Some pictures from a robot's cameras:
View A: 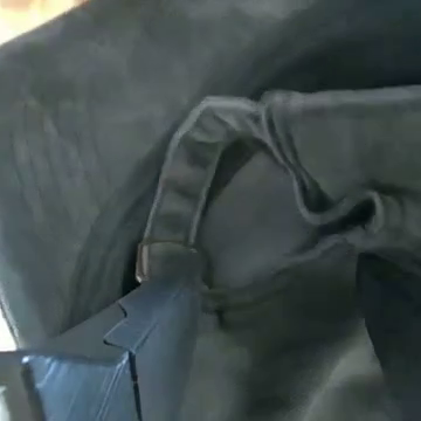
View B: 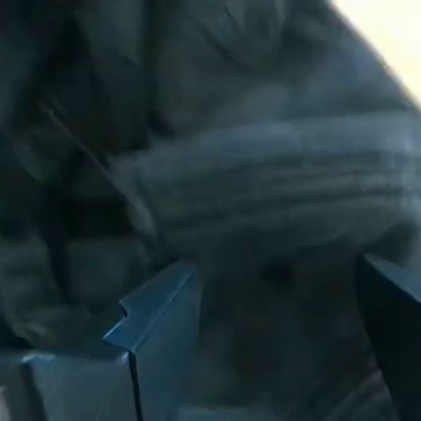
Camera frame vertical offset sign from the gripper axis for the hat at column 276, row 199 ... Up
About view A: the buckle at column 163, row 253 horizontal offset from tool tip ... Left: 3.8 centimeters
